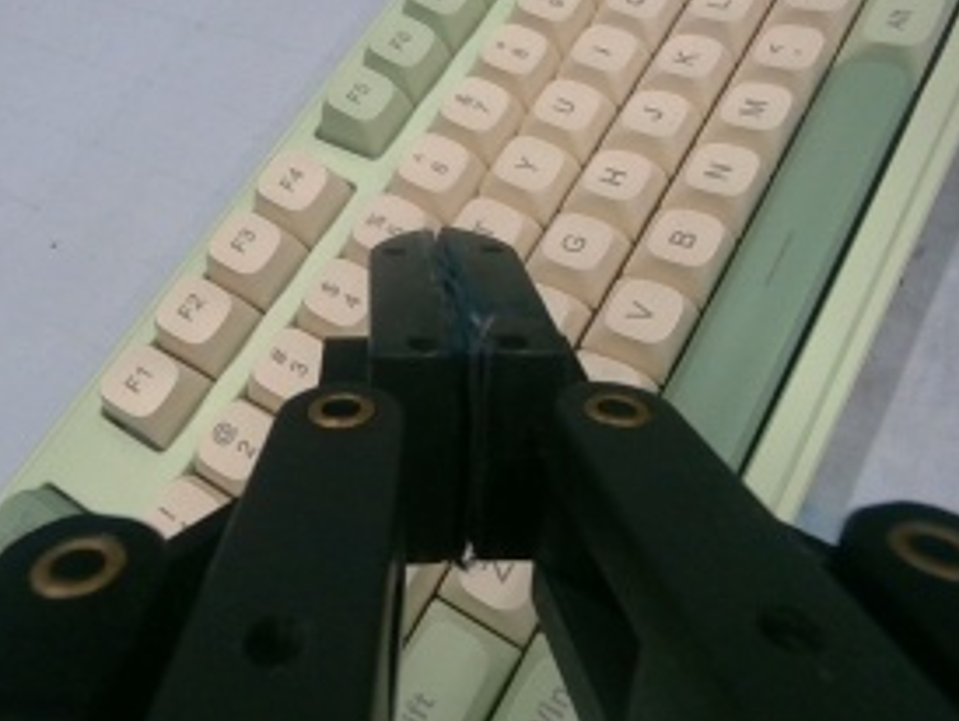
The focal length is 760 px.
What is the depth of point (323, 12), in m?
0.27
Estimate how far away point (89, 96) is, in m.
0.28
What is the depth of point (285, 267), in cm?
17.2
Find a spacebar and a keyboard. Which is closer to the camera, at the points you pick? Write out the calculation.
Spacebar: at (764, 302), depth ≈ 14.4 cm
Keyboard: at (656, 99), depth ≈ 17.2 cm
Compare the depths: 14.4 < 17.2
Closer to the camera: spacebar
